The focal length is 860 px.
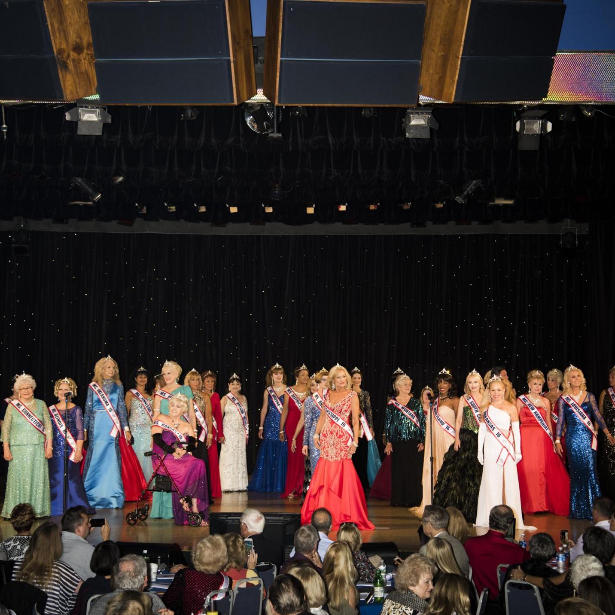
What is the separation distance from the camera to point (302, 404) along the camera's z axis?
1104cm

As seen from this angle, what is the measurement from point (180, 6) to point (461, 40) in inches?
69.9

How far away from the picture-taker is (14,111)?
7.89 metres

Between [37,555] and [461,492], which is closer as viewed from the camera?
[37,555]

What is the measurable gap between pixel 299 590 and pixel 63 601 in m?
1.62

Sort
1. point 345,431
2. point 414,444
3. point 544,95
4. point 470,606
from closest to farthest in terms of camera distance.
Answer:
point 470,606 < point 544,95 < point 345,431 < point 414,444

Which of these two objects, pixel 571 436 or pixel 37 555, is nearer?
pixel 37 555

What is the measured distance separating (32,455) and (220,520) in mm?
3224

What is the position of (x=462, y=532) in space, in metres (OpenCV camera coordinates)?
(1.00, 1.45, 5.54)

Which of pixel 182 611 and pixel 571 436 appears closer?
pixel 182 611

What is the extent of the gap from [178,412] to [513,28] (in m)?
4.89

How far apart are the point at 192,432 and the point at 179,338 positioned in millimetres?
5575

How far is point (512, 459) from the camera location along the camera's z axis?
8362 millimetres

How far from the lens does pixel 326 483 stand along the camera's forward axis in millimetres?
8186

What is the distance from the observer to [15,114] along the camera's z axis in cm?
788

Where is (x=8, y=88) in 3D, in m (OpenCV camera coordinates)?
(-2.01, -1.47, 5.79)

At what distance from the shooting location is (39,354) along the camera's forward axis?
44.8 feet

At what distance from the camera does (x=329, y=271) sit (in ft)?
46.0

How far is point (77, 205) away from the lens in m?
11.9

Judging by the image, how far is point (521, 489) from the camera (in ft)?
31.1

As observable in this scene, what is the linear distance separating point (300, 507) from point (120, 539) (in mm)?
2727

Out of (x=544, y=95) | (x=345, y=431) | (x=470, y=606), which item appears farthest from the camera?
(x=345, y=431)

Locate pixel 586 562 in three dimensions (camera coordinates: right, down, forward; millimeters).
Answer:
(1372, 1252, 4205)
